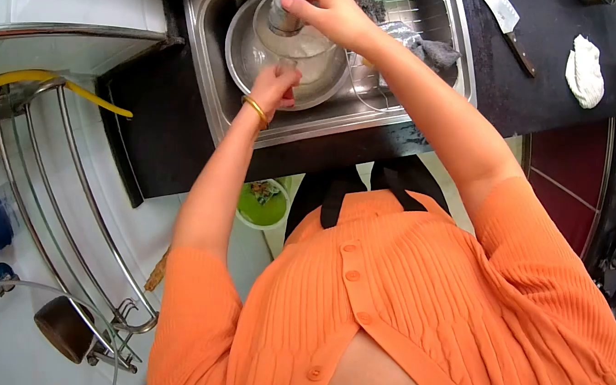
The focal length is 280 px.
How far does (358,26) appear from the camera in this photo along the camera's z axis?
26.7cm

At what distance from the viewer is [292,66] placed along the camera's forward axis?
42.6 centimetres

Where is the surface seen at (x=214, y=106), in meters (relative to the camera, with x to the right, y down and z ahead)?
(-0.200, -0.177, 0.550)

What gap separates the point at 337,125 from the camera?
21.57 inches

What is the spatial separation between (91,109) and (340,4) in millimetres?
597

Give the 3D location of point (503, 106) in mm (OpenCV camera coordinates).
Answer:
(433, -180, 489)

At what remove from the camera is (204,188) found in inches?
14.08

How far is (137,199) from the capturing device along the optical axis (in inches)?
24.89

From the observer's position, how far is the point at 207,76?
1.731 ft

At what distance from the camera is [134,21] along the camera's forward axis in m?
0.352

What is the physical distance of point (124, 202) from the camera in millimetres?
599

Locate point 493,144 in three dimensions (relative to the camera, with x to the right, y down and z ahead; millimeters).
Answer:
(202, -47, 254)

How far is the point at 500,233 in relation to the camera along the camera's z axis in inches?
8.31

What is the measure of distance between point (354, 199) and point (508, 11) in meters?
0.535

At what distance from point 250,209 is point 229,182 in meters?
0.884
